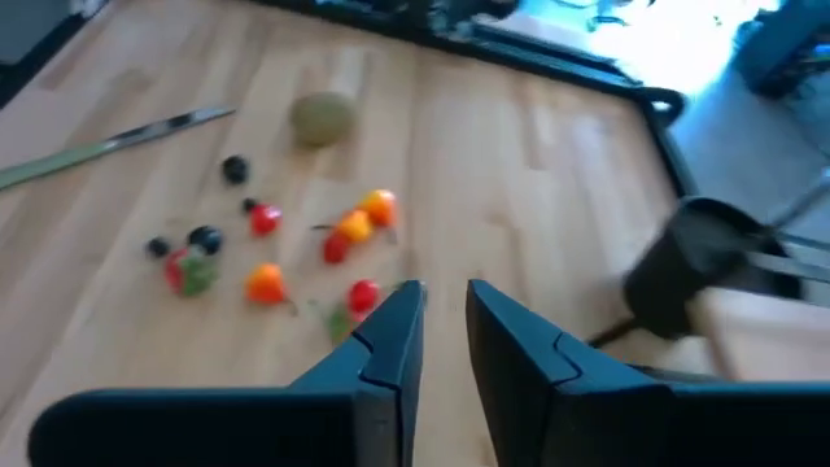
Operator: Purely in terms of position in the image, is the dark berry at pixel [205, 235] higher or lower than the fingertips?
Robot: higher
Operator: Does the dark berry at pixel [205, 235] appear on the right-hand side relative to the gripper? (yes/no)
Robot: no
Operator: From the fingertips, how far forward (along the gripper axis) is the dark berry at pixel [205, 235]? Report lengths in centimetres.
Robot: 21.0 centimetres
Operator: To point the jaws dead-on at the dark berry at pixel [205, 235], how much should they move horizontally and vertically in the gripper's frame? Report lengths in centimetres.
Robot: left 17.2 centimetres, then down 6.3 centimetres
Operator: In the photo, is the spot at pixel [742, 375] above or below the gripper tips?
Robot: below
